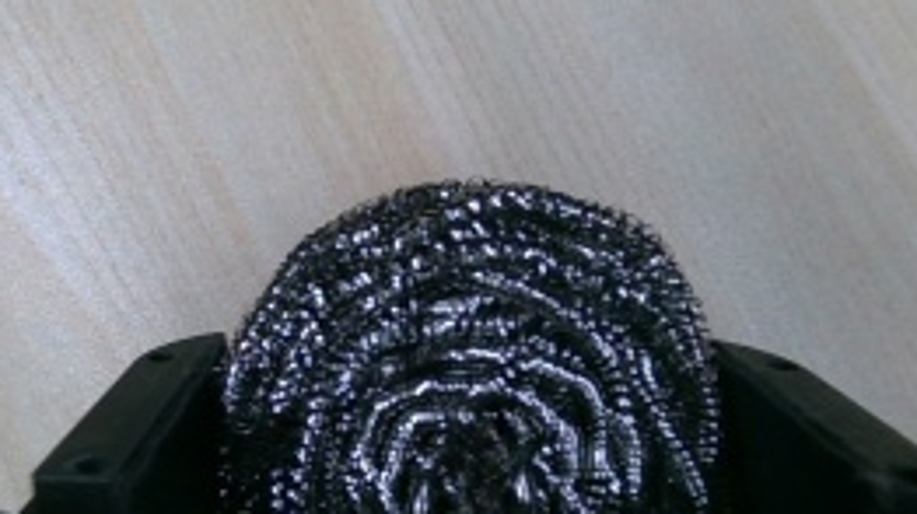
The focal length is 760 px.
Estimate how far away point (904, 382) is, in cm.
11.2
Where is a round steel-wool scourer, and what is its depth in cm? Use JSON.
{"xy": [470, 484], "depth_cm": 7.1}
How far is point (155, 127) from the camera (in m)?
0.118
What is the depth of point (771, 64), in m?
0.115
